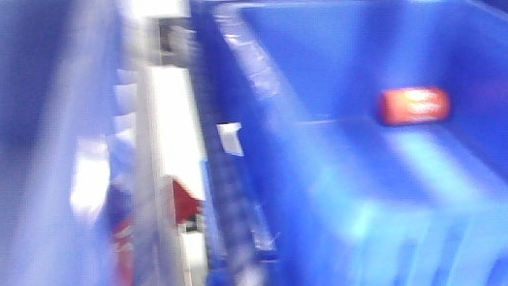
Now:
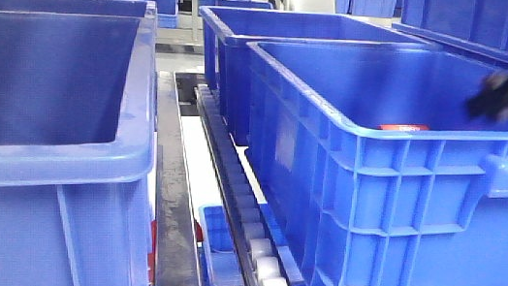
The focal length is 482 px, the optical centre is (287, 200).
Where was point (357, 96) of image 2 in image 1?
[358, 60]
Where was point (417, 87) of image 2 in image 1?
[429, 41]
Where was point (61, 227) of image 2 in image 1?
out of view
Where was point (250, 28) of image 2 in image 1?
out of view
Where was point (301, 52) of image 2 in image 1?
[288, 16]
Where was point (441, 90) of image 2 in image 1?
[459, 45]
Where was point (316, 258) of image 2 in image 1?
out of view
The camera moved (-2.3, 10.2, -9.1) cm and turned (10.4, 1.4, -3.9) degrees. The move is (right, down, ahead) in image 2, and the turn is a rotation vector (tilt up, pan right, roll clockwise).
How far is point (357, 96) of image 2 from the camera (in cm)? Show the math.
In image 1: (358, 60)
Lens distortion: small
Without the rotation = (358, 60) rotated by (-10.4, -1.4, 3.9) degrees = (350, 156)
Parallax in y = 156 - 96 = 60 px
Pixels from centre = 156 - 200 = -44 px
Depth = (focal length * move down - pixels from centre * move ahead) / parallax = (482 * 10.2 - (-44) * (-9.1)) / 60 = (4916.4 - 400.4) / 60 = 4516 / 60 = 75.3 cm
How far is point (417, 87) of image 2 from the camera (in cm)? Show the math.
In image 1: (429, 41)
Lens distortion: small
Without the rotation = (429, 41) rotated by (-10.4, -1.4, 3.9) degrees = (418, 143)
Parallax in y = 143 - 87 = 56 px
Pixels from centre = 143 - 200 = -57 px
Depth = (focal length * move down - pixels from centre * move ahead) / parallax = (482 * 10.2 - (-57) * (-9.1)) / 56 = (4916.4 - 518.7) / 56 = 4397.7 / 56 = 78.5 cm
